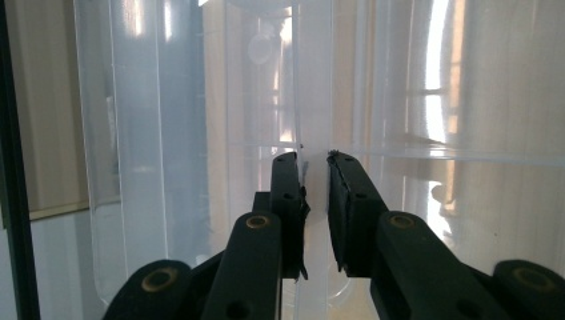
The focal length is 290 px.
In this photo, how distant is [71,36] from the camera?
1073mm

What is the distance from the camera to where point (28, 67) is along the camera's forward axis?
0.980m

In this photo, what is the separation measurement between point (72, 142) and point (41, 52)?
1.057 ft

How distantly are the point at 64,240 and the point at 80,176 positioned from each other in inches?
9.43

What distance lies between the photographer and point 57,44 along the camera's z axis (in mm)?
1042

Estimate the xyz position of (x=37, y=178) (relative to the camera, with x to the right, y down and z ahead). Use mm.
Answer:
(-862, 65, 1008)

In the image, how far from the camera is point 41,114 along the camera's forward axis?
101.1cm

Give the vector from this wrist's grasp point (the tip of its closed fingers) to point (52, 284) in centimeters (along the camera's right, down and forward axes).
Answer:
(-83.7, 44.2, 91.7)

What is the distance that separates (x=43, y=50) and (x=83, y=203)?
0.570 metres

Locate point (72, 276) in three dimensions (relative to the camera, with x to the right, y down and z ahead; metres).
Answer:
(-0.792, 0.441, 1.079)

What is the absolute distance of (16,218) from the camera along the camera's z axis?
710 mm

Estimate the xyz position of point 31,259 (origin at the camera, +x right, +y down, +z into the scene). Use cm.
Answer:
(-64.1, 25.4, 73.2)

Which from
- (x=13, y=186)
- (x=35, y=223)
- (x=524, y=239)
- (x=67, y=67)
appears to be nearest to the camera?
(x=524, y=239)

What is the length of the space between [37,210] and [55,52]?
1.856ft

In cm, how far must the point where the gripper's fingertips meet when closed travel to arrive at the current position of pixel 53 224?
125.7

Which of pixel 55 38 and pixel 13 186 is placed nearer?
pixel 13 186

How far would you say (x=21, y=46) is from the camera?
0.964 meters

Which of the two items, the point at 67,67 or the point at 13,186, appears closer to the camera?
the point at 13,186

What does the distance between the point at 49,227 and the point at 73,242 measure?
100 millimetres

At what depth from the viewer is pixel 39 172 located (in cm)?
101.0

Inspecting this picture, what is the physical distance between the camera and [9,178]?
69.8 cm

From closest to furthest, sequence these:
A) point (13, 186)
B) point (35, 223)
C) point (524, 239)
1. point (524, 239)
2. point (13, 186)
3. point (35, 223)

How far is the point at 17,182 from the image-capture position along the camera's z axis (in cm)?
70.8

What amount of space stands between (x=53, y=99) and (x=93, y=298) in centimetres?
77.9

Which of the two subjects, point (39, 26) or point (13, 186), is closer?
point (13, 186)

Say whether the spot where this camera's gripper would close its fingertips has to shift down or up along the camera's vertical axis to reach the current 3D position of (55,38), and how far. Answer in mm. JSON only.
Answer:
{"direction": "up", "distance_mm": 446}

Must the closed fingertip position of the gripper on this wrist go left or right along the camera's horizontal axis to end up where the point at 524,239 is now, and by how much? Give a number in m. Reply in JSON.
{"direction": "right", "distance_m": 0.164}
